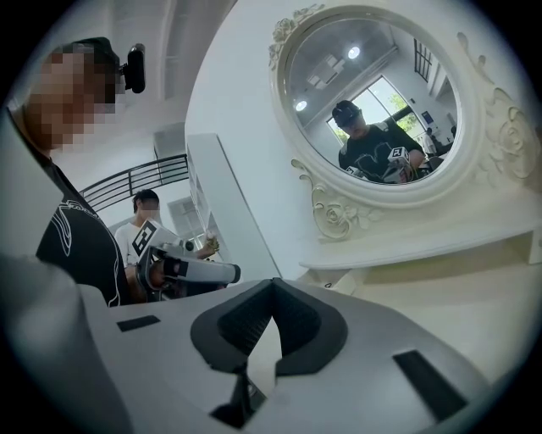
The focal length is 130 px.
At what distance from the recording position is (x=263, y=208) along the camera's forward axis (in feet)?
2.515

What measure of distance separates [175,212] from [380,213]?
3794 mm

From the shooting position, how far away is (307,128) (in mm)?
372

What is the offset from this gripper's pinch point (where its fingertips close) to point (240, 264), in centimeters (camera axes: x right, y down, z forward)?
(-18.5, 24.8, 66.7)

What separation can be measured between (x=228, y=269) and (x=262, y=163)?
600 mm

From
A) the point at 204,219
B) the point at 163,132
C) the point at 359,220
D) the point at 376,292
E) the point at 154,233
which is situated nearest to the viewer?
the point at 154,233

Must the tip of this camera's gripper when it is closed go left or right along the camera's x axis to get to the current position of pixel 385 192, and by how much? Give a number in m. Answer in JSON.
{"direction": "right", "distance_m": 0.271}

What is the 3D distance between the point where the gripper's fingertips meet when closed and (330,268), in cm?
24.8

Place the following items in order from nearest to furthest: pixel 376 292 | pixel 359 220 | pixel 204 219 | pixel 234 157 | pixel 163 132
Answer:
pixel 376 292 → pixel 359 220 → pixel 234 157 → pixel 204 219 → pixel 163 132

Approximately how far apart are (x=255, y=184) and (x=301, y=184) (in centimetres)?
34.8

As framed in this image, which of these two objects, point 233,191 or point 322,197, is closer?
point 322,197

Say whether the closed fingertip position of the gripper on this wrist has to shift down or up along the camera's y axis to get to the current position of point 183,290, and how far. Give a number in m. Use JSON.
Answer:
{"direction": "down", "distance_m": 0.059}

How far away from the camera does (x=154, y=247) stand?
14.6 cm

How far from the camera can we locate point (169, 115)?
2.834 m

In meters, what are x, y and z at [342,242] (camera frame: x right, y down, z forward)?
(0.232, 0.082, 0.380)

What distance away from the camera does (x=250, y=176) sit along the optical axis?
2.527 ft

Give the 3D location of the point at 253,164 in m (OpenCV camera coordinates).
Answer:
(-0.100, -0.301, 0.698)

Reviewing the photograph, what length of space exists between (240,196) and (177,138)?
420.9cm

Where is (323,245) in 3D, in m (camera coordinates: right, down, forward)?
(0.191, 0.106, 0.446)

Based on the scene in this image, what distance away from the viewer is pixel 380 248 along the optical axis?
0.232m

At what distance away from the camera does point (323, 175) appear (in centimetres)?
34.8

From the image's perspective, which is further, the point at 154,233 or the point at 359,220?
the point at 359,220

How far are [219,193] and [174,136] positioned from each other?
4236 millimetres

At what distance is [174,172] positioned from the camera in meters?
2.691

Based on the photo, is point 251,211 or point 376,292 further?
point 251,211

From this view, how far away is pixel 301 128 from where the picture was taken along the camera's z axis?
379 millimetres

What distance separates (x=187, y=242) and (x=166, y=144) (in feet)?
15.361
